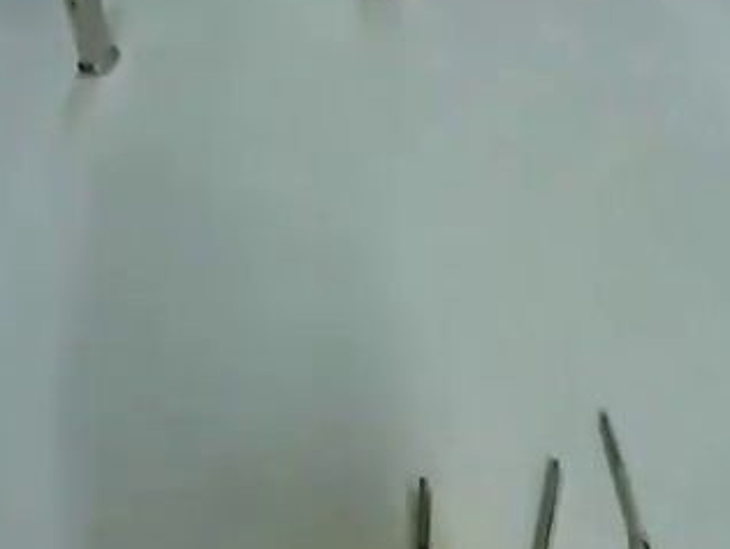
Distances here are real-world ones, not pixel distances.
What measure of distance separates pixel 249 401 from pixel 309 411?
0.055 ft

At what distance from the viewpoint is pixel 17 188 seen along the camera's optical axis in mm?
143

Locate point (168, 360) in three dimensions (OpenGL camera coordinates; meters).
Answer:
(-0.056, -0.022, -0.129)

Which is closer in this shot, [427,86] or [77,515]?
[77,515]

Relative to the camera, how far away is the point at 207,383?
0.13 m

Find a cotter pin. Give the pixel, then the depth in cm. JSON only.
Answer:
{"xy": [422, 520], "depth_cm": 12.1}

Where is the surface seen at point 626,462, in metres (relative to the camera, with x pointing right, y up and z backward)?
(0.086, -0.060, -0.137)

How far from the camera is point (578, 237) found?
0.17 meters

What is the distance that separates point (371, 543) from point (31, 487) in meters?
0.10

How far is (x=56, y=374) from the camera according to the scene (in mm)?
121

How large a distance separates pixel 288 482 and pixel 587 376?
0.330ft

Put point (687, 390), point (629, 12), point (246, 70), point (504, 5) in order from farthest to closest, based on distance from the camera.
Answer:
point (629, 12), point (504, 5), point (246, 70), point (687, 390)

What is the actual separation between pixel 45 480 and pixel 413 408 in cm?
11.0

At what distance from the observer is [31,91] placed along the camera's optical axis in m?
0.16

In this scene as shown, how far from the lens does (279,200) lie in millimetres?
155

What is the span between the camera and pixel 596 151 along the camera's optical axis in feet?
0.63

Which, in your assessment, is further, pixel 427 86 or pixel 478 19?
pixel 478 19

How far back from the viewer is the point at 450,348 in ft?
0.47
